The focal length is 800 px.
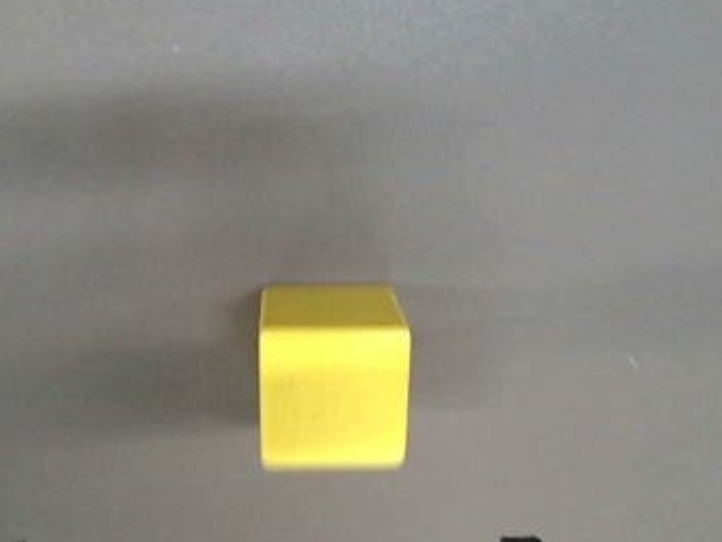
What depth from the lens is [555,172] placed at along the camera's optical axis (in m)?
0.29

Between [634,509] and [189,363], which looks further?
[634,509]

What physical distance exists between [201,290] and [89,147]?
65mm

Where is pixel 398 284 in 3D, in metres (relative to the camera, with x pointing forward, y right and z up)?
(0.299, 0.013, -0.005)

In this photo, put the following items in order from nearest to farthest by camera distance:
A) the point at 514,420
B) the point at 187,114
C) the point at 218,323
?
the point at 187,114 < the point at 218,323 < the point at 514,420

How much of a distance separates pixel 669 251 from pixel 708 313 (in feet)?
0.10

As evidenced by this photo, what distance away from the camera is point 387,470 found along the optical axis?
1.052 feet

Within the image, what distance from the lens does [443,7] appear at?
0.27 metres

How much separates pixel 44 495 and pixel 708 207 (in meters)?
0.28

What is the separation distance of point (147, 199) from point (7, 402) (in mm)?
98

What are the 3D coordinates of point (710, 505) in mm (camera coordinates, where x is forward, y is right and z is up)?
(336, 143, -96)

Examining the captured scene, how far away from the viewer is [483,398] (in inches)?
12.39

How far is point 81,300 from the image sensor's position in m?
0.29

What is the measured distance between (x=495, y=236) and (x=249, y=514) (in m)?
0.15

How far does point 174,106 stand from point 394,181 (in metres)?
0.08

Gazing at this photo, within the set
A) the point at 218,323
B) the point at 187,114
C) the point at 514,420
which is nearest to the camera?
the point at 187,114

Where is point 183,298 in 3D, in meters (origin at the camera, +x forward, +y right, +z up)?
(0.295, -0.066, -0.010)

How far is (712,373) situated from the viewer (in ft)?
1.05

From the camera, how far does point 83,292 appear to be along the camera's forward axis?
29.1 cm

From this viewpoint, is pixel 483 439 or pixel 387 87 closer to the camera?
pixel 387 87

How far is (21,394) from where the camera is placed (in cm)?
30.0

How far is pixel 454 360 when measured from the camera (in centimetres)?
31.0

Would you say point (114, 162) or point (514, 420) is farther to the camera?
point (514, 420)
